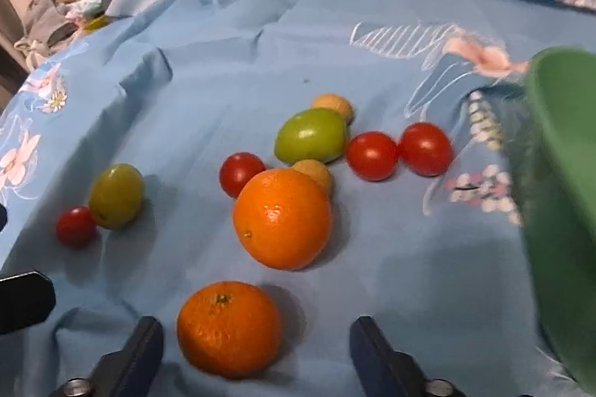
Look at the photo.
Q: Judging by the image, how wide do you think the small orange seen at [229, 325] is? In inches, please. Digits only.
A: 1.6
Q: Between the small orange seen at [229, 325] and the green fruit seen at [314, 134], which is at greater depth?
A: green fruit
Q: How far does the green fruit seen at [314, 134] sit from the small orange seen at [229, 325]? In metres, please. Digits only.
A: 0.116
